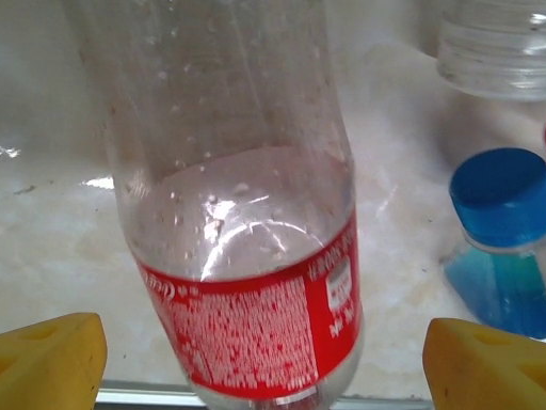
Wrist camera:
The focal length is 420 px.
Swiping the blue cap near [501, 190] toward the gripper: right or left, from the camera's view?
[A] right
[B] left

B

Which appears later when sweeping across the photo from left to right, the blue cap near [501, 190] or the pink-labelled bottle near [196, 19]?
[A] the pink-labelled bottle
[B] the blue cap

B

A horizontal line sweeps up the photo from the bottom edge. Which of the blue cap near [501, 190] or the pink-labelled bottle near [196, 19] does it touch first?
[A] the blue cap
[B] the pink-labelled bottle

A

